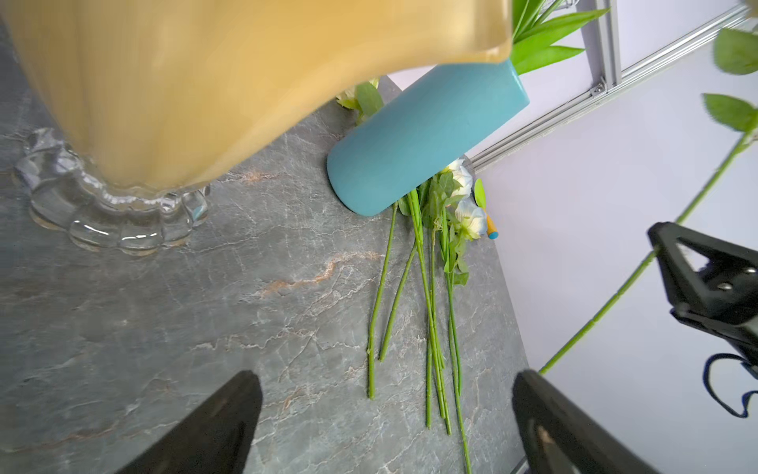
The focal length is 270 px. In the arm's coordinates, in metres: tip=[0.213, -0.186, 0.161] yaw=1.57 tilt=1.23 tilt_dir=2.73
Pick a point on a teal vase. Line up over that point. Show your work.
Teal vase: at (464, 99)
Spot straight below the gripper: (216, 400)
Offset right in the picture ≈ 0.070 m
Offset up in the picture ≈ 0.209 m
Picture right, in the arm's axes = (cos(yaw), sin(yaw)) = (cos(1.57), sin(1.57)) = (0.001, 1.000)
Picture up, in the arm's axes = (-sin(yaw), cos(yaw)) = (-1.000, 0.001)
Move = offset right * picture right + offset up * picture up = 0.070 * (0.001, 1.000) + 0.209 * (-1.000, 0.001) = (-0.209, 0.070) m
New position = tip + move = (0.213, -0.186) + (-0.209, 0.070) = (0.004, -0.116) m
Distance to move = sqrt((-0.209)^2 + 0.070^2) = 0.220 m
Lined up already (within 0.02 m)? 0.220 >= 0.02, so no
